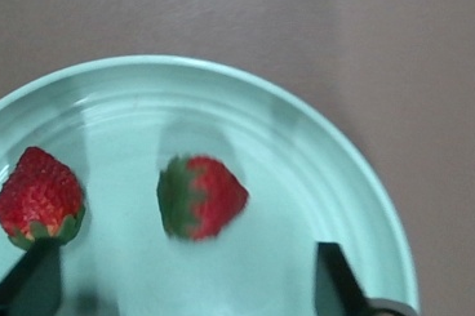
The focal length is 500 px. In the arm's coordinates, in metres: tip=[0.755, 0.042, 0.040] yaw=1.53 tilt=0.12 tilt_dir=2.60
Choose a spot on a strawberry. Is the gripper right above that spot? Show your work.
Strawberry: pixel (203, 196)
Where the gripper would land: (189, 239)
Offset right in the image ≈ 0.005 m
Offset up in the image ≈ 0.024 m
Image right, in the arm's axes = (cos(yaw), sin(yaw)) = (cos(1.53), sin(1.53)) = (0.041, 0.999)
Image up, in the arm's axes = (-sin(yaw), cos(yaw)) = (-0.999, 0.041)
Move = offset right · image right + offset up · image up = 0.005 · (0.041, 0.999) + 0.024 · (-0.999, 0.041) = (-0.024, 0.006) m
New position = tip + move = (0.755, 0.042) + (-0.024, 0.006) = (0.731, 0.048) m
Length of the move = √((-0.024)² + 0.006²) = 0.025 m
Lined up (within 0.02 m)? 0.025 ≥ 0.02, so no
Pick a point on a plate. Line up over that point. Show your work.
Plate: pixel (213, 314)
Where the gripper would land: (189, 239)
Offset right in the image ≈ 0.009 m
Offset up in the image ≈ -0.031 m
Image right, in the arm's axes = (cos(yaw), sin(yaw)) = (cos(1.53), sin(1.53)) = (0.041, 0.999)
Image up, in the arm's axes = (-sin(yaw), cos(yaw)) = (-0.999, 0.041)
Move = offset right · image right + offset up · image up = 0.009 · (0.041, 0.999) + (-0.031) · (-0.999, 0.041) = (0.031, 0.008) m
New position = tip + move = (0.755, 0.042) + (0.031, 0.008) = (0.786, 0.050) m
Length of the move = √(0.031² + 0.008²) = 0.032 m
Already lined up (within 0.02 m)? 0.032 ≥ 0.02, so no
